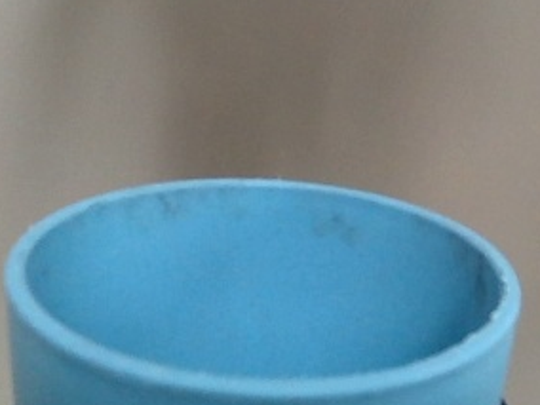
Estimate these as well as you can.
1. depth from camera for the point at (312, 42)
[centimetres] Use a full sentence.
In camera coordinates, the point at (312, 42) has a depth of 44.9 centimetres.
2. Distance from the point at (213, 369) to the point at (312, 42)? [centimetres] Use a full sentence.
The real-world distance between the point at (312, 42) and the point at (213, 369) is approximately 32.0 centimetres.
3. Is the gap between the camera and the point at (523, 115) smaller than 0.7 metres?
yes
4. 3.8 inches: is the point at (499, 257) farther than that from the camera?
yes
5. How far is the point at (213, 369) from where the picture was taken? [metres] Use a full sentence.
The range from the camera to the point at (213, 369) is 0.160 metres.
